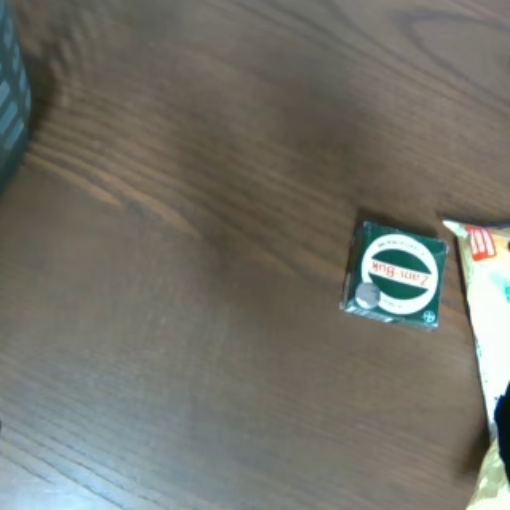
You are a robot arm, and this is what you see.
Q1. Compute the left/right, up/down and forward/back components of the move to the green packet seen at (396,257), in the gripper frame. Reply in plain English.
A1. The hand-frame displacement from the fingertips to the green packet seen at (396,257) is 10.7 cm right, 10.6 cm down and 24.0 cm forward.

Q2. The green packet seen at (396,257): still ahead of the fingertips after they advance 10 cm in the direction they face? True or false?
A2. true

